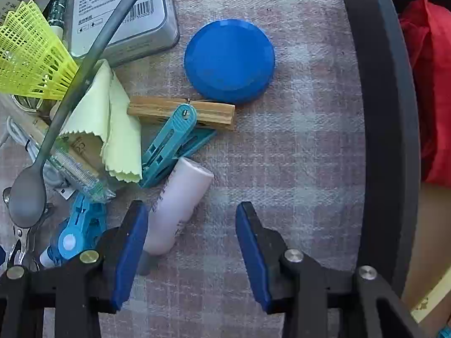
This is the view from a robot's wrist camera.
Input: Could you work out the distance between the blue round lid near <229, 66> and the wooden peg near <217, 114>, in mm? Digits only.
Output: 26
Input: i wonder if the blue round lid near <229, 66> is wider than 95 millimetres
Output: Nope
Input: I'm trying to tell which is farther from the camera, the blue round lid near <229, 66> or the black bin near <383, 95>.
Output: blue round lid
Input: How far away from the viewer does the teal peg near <173, 139> sit, in mm? Digits only.
Output: 123
